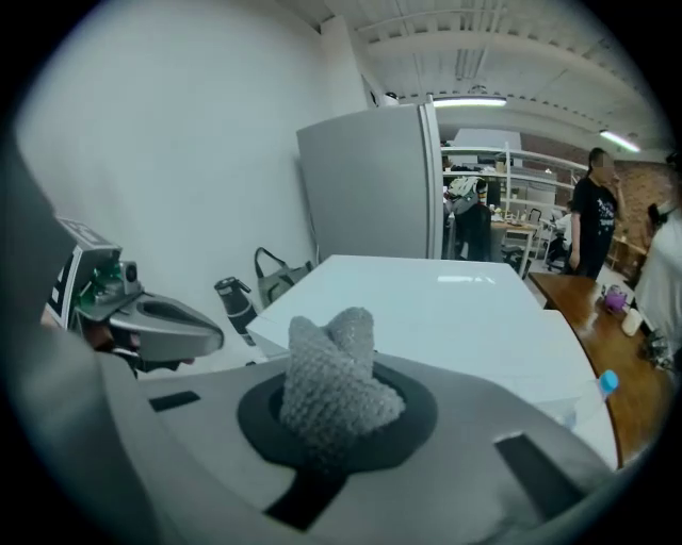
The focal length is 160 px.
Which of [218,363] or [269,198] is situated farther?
[269,198]

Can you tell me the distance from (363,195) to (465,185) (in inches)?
41.89

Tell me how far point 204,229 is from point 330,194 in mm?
513

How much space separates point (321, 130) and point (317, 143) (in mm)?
57

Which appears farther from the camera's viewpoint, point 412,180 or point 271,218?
point 271,218

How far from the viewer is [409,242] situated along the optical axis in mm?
637

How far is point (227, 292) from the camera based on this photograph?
0.428 meters

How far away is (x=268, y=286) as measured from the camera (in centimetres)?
57.9

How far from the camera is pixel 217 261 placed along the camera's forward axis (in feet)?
1.596

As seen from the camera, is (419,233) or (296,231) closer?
(419,233)

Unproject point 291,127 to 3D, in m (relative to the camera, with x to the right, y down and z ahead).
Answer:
(-0.270, -0.774, 0.677)

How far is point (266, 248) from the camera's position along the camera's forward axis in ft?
2.166

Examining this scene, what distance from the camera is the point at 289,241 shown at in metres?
0.767

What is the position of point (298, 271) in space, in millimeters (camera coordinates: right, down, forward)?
(-161, 7, 597)

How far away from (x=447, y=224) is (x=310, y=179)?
2.238m

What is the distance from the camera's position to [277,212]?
692 millimetres

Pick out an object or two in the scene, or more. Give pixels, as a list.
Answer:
- grey knitted cloth [331, 372]

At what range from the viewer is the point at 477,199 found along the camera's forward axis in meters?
1.042
